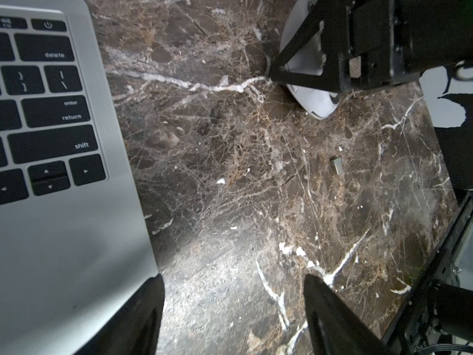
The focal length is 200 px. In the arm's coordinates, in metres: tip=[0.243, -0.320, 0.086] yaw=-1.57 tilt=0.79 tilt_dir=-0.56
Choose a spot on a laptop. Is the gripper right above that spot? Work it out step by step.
Laptop: pixel (53, 253)
Going straight down, the gripper lands at: (189, 255)
Offset right in the picture ≈ -0.082 m
Offset up in the picture ≈ 0.010 m
Picture right, in the arm's axes = (cos(yaw), sin(yaw)) = (cos(-1.57), sin(-1.57)) = (0.001, -1.000)
Picture up, in the arm's axes = (-sin(yaw), cos(yaw)) = (1.000, 0.001)
Move = offset right × picture right + offset up × picture up = -0.082 × (0.001, -1.000) + 0.010 × (1.000, 0.001) = (0.010, 0.082) m
New position = tip + move = (0.243, -0.320) + (0.010, 0.082) = (0.253, -0.238) m
Length of the move = √(0.010² + 0.082²) = 0.083 m
Lined up (within 0.02 m)? 0.083 ≥ 0.02, so no
